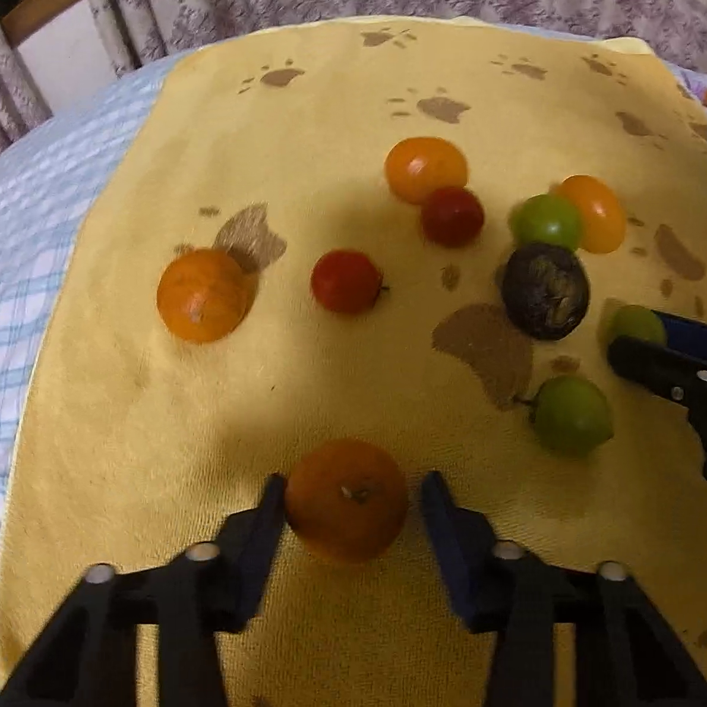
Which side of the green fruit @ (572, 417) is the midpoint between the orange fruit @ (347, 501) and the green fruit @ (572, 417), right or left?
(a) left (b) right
a
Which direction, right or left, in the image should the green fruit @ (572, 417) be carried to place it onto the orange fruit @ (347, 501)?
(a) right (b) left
b
